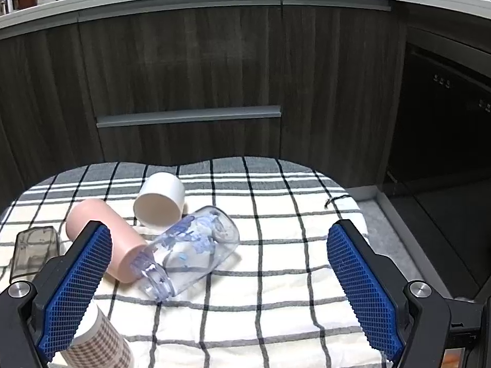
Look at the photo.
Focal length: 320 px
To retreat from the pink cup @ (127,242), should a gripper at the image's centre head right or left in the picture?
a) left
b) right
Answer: b
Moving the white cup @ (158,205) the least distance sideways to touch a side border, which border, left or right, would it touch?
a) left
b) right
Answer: a
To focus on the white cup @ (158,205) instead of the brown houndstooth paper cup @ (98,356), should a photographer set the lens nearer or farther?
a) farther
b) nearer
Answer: a
